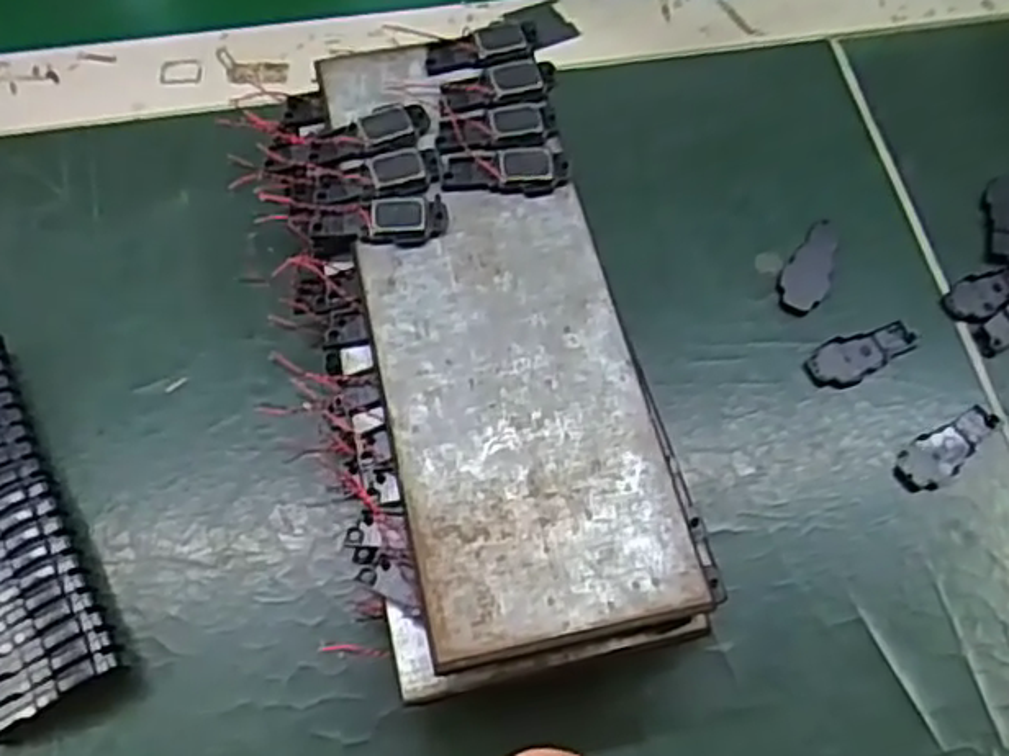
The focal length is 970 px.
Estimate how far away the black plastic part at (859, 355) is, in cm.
32.8
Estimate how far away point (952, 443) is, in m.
0.311
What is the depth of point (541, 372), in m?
0.276
